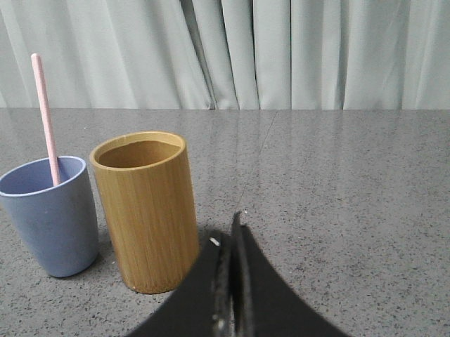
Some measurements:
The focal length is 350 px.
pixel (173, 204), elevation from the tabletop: 9 cm
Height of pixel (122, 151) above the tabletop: 12 cm
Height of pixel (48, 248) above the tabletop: 4 cm
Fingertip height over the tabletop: 17 cm
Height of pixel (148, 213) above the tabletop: 9 cm
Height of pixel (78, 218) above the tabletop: 7 cm
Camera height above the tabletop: 24 cm
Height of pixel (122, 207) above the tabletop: 9 cm
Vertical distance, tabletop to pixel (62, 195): 10 cm
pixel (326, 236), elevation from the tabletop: 0 cm
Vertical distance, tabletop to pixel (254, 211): 0 cm
